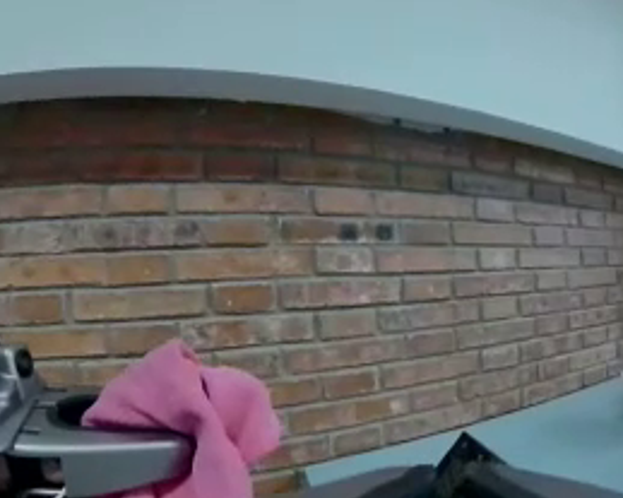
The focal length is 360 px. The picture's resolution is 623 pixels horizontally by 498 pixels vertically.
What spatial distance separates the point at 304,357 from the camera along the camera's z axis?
66.8 cm

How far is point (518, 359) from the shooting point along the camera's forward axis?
0.73 metres

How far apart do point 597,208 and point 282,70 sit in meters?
0.90

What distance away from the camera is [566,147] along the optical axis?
72.0 cm

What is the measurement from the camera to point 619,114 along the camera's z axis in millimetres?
691

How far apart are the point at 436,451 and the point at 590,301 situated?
0.61 metres

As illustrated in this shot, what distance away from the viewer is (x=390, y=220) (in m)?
0.72

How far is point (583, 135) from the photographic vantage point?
0.66 metres

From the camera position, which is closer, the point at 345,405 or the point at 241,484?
the point at 241,484

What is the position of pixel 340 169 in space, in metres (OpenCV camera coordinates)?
(0.051, -0.153, 0.707)

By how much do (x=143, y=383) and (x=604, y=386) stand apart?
1.06 m

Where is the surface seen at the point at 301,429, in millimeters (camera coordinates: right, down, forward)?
(-33, 333, 654)

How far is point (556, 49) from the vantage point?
0.67 m

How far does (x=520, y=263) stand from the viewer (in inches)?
29.80

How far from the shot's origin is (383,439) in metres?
0.67

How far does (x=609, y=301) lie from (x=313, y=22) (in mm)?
1030

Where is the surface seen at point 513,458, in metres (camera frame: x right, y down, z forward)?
(0.342, 0.389, 0.523)

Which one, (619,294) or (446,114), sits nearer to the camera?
(446,114)

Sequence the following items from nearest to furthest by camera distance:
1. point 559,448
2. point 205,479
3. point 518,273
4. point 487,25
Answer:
point 205,479 < point 559,448 < point 487,25 < point 518,273

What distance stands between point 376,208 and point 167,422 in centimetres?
57.6

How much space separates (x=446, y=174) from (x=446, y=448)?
0.58 m

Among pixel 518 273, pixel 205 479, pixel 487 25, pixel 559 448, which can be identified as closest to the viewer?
pixel 205 479

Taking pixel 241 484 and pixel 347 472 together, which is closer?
pixel 241 484
